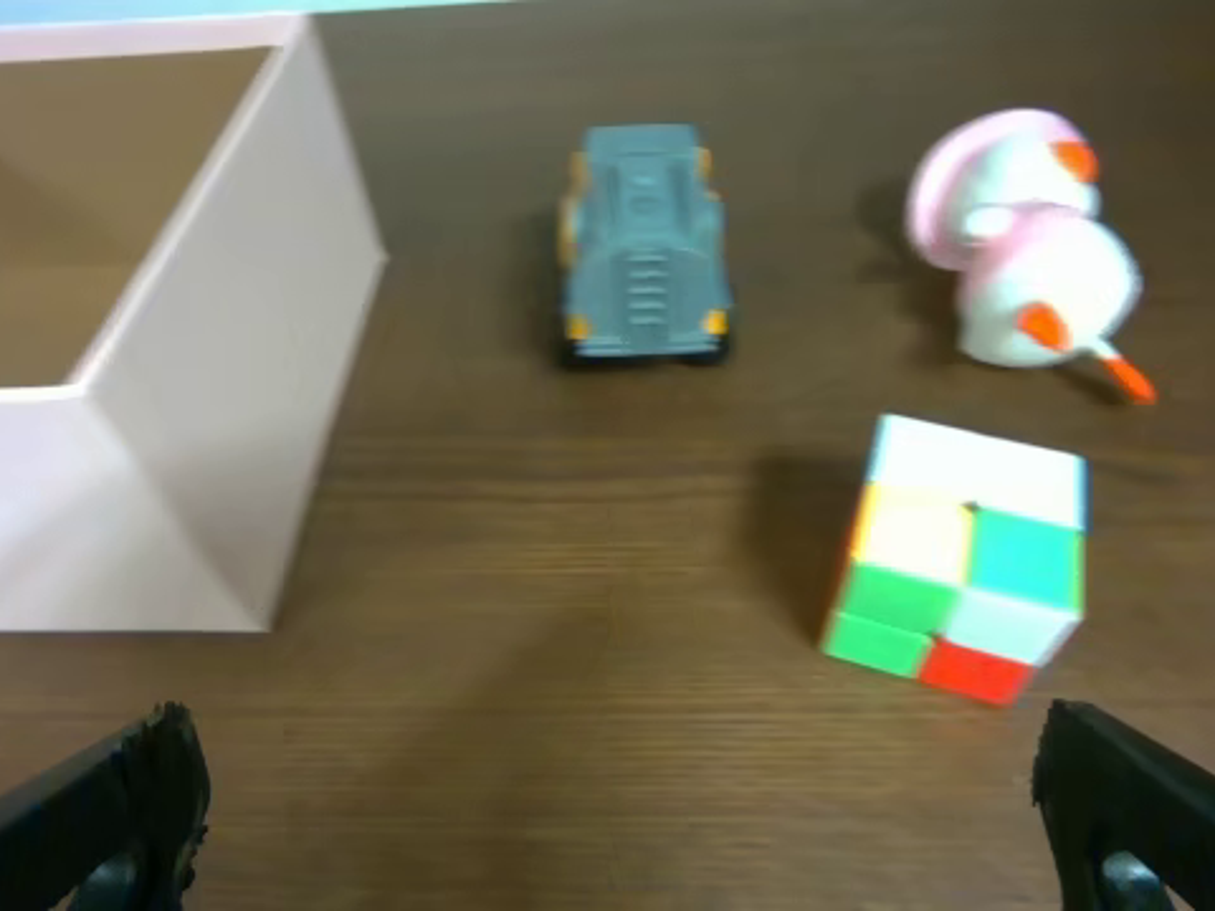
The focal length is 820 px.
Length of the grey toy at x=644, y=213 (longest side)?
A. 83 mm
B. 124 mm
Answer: A
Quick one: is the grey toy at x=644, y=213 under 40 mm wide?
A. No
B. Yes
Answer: A
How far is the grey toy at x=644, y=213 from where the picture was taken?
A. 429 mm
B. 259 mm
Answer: B
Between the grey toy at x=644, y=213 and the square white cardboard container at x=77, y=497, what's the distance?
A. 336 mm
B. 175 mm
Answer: B
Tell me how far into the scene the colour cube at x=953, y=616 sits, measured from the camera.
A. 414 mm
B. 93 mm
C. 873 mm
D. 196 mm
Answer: D
